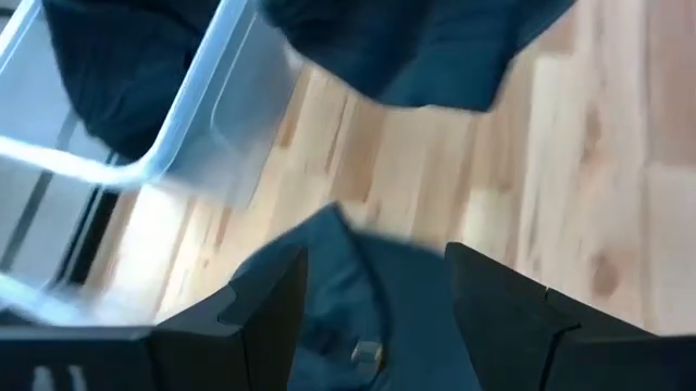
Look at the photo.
the top button at (368, 350) depth: 27.0 cm
d_depth(the spot at (199, 236), the spot at (224, 22)): 11.6 cm
the top button at (368, 350) / the spot at (224, 22) distance: 25.9 cm
